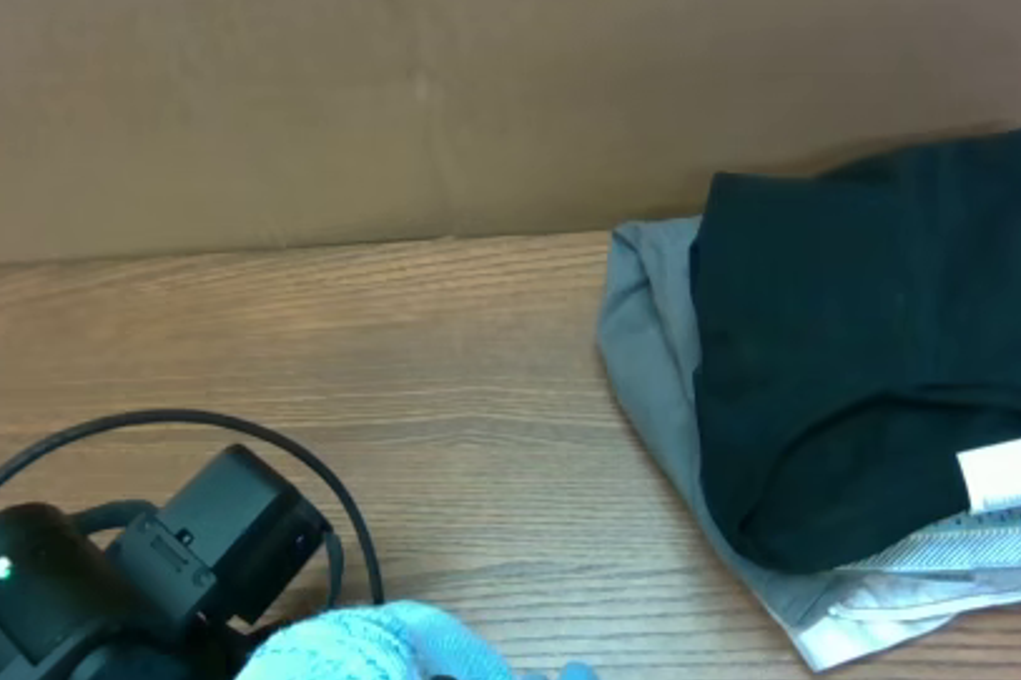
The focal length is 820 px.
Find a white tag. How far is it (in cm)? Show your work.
Location: (999, 465)
Opposite edges: (994, 444), (1008, 508)
Span in the image = √((1008 − 994)² + (508 − 444)²) = 66 px
Actual span ≈ 2.8 cm
Distance from the camera = focal length × actual span ÷ span in the image = 820 × 2.8 ÷ 66 = 34.8 cm
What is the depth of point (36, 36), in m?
0.492
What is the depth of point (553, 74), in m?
0.495
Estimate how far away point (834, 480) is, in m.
0.374
